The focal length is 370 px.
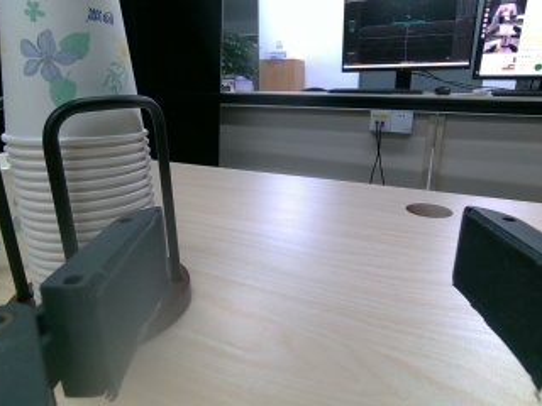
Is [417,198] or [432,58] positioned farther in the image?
[432,58]

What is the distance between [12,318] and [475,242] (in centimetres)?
10.0

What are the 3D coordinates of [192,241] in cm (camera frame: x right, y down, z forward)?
(-7.0, 3.4, 33.1)

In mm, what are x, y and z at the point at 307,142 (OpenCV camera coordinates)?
(165, -272, 1662)

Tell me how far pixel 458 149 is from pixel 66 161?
1496 millimetres

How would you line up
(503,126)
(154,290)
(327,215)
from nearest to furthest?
(154,290) < (327,215) < (503,126)

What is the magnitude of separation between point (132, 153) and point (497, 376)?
0.215 m

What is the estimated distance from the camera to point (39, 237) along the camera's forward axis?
18.8 cm

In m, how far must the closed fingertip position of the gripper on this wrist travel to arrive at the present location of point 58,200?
0.121

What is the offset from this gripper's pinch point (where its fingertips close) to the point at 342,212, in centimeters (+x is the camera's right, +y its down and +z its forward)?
(6.8, 0.4, 29.1)

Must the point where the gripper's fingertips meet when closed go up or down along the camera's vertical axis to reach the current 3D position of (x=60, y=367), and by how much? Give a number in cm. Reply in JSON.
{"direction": "down", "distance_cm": 2.3}

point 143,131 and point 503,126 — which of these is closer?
point 143,131

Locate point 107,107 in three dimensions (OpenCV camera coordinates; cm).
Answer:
(-7.6, -4.5, 17.3)

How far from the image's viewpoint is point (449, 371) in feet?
0.583

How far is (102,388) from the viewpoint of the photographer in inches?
2.71

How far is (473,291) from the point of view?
0.094 metres

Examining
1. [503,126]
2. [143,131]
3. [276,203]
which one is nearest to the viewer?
[143,131]

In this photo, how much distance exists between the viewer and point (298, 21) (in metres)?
3.585

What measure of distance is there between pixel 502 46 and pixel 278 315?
1.728 meters

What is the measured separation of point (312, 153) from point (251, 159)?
318 millimetres

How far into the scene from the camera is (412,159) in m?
1.493

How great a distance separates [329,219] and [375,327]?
7.13 inches

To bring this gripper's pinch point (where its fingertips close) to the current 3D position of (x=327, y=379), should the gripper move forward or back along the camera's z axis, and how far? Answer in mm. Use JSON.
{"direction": "forward", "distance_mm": 63}

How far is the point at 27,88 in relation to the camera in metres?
0.170

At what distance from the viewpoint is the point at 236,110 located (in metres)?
1.766

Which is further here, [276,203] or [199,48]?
[199,48]

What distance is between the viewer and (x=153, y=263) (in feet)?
0.299
